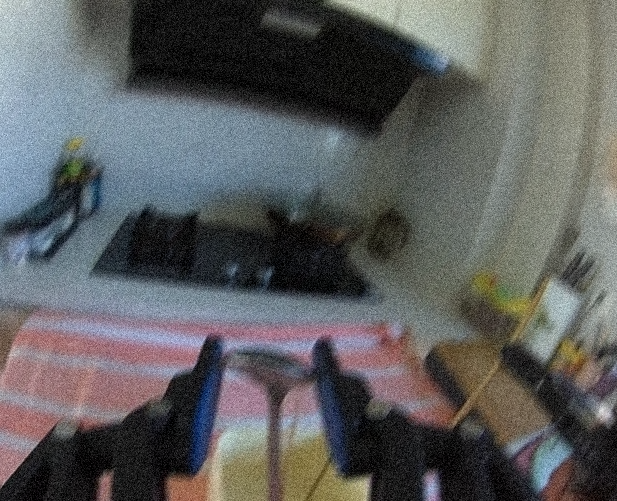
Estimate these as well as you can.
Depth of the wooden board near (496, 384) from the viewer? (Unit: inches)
Looks like 23 inches.
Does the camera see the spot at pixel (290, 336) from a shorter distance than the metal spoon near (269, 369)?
Nope.
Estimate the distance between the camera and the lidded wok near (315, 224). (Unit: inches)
Roughly 31 inches from the viewpoint.
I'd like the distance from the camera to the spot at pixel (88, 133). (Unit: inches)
Somewhere near 33 inches.
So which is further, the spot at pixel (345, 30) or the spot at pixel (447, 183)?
The spot at pixel (447, 183) is the more distant one.
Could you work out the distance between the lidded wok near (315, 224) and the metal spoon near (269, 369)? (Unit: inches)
Estimated: 28 inches.
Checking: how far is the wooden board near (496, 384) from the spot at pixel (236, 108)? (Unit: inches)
Roughly 43 inches.
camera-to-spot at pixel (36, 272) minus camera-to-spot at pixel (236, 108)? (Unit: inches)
Estimated -19 inches.
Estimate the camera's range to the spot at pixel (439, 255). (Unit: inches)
Roughly 40 inches from the viewpoint.
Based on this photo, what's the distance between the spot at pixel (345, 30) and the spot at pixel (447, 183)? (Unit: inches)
Looks like 24 inches.
